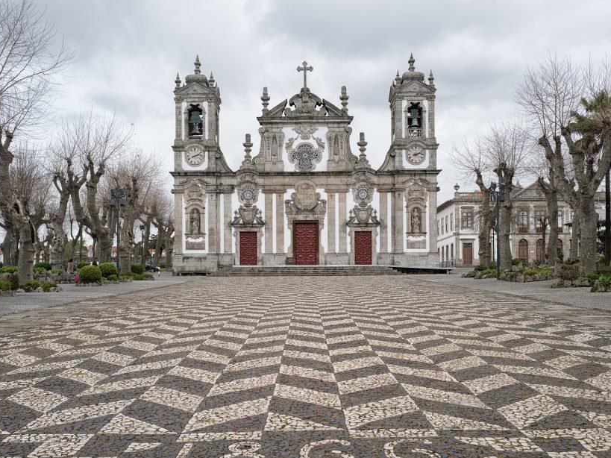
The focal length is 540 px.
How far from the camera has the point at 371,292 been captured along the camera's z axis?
1543 cm

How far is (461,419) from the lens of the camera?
131 inches

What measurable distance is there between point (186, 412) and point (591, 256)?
16305mm

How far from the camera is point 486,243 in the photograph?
29.0m

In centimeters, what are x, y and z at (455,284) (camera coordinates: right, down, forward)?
(535, 198, 1944)

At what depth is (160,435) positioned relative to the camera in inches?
120

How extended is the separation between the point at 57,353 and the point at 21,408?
6.98ft

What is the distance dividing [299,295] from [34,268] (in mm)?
16575

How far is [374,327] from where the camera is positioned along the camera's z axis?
746cm

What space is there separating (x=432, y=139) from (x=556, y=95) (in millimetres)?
16135

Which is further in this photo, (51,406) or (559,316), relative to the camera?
(559,316)

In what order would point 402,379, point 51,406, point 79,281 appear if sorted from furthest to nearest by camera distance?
1. point 79,281
2. point 402,379
3. point 51,406

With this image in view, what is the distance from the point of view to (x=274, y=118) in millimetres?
34879

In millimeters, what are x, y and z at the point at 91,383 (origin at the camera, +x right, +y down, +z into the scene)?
(-1678, 1213, 4245)

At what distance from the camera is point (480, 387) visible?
13.5 feet

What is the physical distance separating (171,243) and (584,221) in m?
52.7

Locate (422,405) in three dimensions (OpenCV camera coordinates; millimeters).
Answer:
(776, 1170, 3612)

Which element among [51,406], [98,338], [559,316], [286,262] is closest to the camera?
[51,406]

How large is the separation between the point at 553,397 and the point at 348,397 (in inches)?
56.3

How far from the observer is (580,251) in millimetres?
17174

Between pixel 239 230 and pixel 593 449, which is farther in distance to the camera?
pixel 239 230

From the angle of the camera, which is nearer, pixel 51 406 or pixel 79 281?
pixel 51 406

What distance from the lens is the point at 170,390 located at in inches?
157
